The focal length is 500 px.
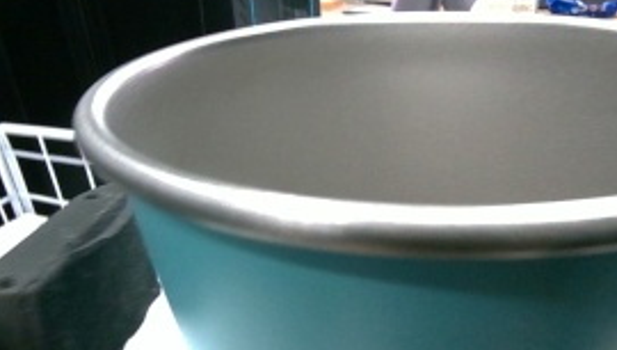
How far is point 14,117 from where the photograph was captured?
4.034 feet

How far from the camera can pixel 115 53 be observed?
1.347m

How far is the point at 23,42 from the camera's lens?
3.983 feet

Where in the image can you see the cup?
(446, 339)

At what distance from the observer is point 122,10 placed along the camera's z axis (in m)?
1.276

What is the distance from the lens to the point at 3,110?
1.200 m

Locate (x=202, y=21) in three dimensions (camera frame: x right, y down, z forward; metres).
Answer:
(-0.256, -0.371, 1.212)

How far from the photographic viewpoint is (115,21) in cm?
129.8

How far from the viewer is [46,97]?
4.249ft

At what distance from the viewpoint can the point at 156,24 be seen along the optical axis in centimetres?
126.0

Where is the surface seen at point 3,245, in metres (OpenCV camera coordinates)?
(-0.150, 0.035, 0.252)
